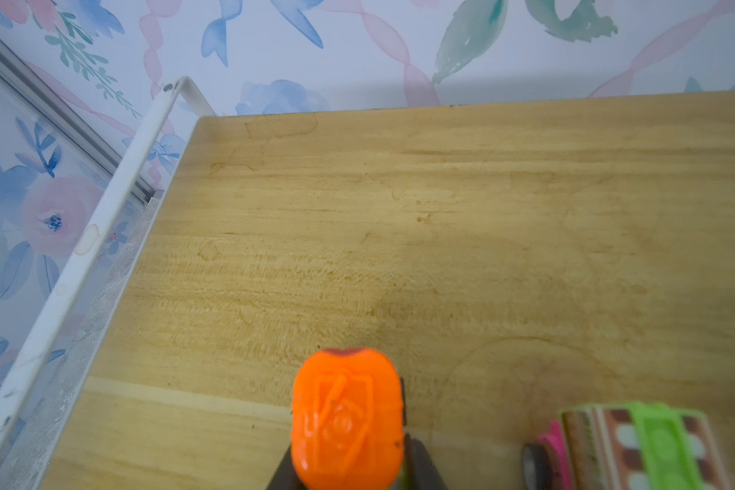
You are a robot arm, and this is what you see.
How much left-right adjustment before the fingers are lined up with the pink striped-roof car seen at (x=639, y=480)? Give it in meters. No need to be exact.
0.06 m to the right.
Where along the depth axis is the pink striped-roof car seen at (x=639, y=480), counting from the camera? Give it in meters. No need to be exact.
0.06 m.
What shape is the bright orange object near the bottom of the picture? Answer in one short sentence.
It looks like a rectangle with rounded corners.
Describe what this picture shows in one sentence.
A wooden surface with a white rail on its left side stands against floral wallpaper, with a bright orange object and part of a colourful wheeled toy near the bottom.
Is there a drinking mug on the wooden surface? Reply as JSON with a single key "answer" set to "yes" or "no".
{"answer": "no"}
